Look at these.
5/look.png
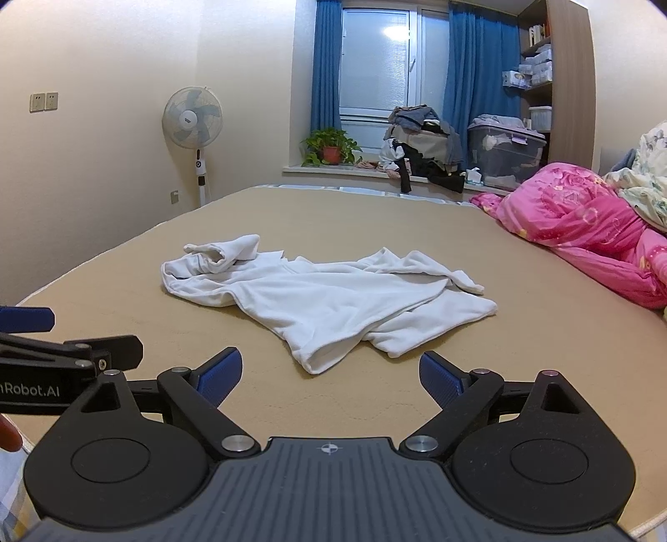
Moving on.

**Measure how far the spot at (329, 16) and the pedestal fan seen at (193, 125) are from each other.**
approximately 1.65 m

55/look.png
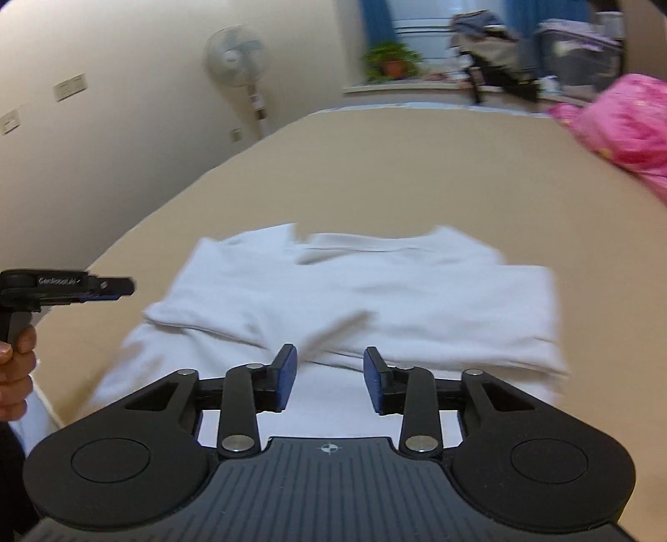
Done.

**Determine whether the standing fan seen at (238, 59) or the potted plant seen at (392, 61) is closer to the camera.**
the standing fan

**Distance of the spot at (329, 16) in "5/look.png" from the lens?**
approximately 2.05 m

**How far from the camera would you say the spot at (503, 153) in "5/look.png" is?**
approximately 1.81 m

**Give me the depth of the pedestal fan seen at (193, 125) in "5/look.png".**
approximately 1.72 m

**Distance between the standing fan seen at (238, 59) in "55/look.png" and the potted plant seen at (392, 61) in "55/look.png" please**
approximately 1.07 m

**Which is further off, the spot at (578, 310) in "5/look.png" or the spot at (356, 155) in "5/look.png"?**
the spot at (356, 155) in "5/look.png"

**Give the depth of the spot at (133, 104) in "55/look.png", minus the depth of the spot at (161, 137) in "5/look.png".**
-0.49 m

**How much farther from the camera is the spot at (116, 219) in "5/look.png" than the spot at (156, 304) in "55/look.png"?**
1.20 m

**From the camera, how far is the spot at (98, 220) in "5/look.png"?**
approximately 1.44 m

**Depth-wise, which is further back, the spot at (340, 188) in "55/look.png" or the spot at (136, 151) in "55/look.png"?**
the spot at (136, 151) in "55/look.png"

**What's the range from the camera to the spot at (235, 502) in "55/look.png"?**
approximately 0.04 m

